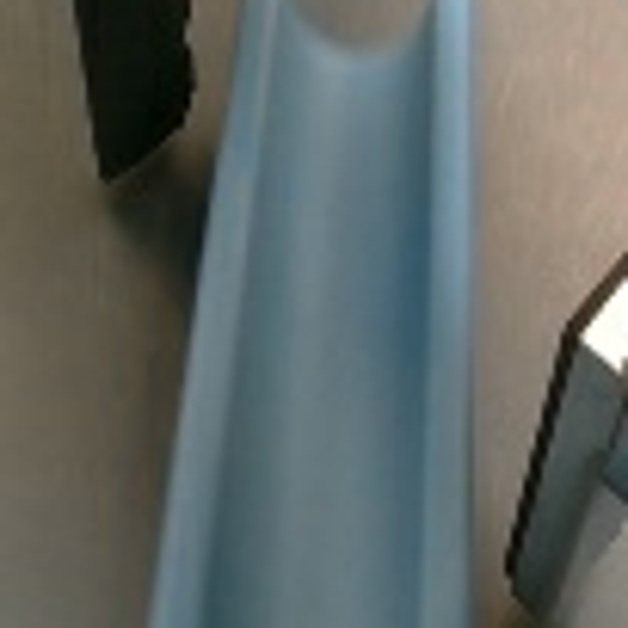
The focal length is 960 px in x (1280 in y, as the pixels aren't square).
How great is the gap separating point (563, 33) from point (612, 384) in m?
0.111

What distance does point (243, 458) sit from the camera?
0.128 metres

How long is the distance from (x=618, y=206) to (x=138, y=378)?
0.088 meters

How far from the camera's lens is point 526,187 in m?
0.178

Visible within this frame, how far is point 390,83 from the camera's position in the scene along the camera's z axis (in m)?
0.168

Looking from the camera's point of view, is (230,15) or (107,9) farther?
(230,15)

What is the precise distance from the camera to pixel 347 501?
0.435ft

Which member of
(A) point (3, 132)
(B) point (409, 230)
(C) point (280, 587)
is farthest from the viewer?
(A) point (3, 132)

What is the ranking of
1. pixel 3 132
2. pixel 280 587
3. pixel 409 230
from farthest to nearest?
pixel 3 132 → pixel 409 230 → pixel 280 587

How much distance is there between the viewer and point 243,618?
0.395 feet

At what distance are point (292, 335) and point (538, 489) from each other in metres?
0.043

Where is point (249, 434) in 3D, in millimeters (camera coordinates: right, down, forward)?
(-9, 12, 131)

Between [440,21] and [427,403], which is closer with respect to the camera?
[427,403]

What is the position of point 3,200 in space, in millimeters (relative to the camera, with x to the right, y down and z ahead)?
(-55, -15, 172)

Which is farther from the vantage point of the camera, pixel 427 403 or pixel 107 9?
pixel 107 9

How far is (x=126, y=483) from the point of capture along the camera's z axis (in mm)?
145

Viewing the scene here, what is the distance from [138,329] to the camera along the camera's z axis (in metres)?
0.159

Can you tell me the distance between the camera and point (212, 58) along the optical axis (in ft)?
0.630

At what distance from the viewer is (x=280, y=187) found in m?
0.153

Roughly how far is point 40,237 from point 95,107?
20 mm

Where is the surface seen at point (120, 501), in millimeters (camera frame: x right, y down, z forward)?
(-29, 21, 143)

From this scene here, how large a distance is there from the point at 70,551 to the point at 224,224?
0.139 ft

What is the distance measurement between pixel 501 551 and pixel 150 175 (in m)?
0.080
